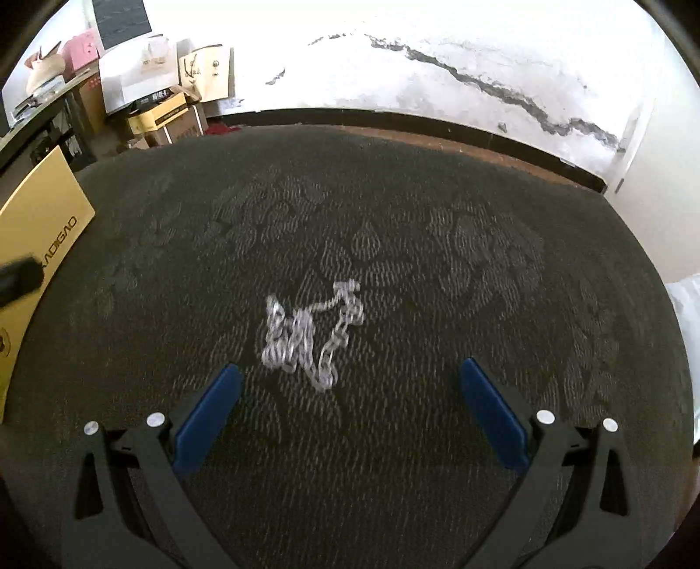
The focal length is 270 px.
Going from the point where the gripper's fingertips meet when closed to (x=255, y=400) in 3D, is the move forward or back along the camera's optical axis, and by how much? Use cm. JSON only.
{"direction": "back", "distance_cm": 2.4}

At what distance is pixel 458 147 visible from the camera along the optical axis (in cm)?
113.1

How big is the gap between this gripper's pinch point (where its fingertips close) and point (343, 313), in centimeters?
2.4

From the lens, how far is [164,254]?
0.157 meters

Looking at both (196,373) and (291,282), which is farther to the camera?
(291,282)

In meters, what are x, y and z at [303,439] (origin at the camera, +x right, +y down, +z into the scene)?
(-0.020, 0.063, 0.097)

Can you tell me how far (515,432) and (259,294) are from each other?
0.130m

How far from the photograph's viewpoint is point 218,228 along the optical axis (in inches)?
6.60

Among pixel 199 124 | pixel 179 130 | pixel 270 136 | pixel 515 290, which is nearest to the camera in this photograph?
pixel 515 290

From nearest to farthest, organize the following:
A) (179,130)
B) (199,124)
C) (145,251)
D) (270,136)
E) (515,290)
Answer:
(515,290) < (145,251) < (270,136) < (179,130) < (199,124)

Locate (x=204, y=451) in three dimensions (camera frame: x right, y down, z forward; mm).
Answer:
(-51, 56, 69)

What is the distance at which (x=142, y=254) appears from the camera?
158 millimetres

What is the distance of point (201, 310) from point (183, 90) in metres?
1.472

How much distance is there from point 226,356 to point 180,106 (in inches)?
56.82

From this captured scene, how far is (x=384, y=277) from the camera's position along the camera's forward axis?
14.2 cm

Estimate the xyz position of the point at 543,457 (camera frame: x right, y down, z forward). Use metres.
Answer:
(0.050, 0.045, 0.046)

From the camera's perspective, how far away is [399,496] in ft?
0.268

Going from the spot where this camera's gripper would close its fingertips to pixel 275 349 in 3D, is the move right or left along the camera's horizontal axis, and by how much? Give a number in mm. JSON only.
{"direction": "left", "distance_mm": 37}

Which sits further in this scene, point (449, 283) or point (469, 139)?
point (469, 139)

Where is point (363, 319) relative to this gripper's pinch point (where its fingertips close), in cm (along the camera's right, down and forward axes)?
(0.4, -2.1, -0.1)

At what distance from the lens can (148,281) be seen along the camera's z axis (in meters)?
0.143

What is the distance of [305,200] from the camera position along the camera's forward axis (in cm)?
18.0

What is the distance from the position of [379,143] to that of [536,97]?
1.308 m

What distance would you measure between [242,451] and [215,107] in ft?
6.037

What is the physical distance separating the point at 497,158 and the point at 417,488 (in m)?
1.435

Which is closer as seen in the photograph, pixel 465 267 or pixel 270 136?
pixel 465 267

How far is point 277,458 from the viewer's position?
0.300ft
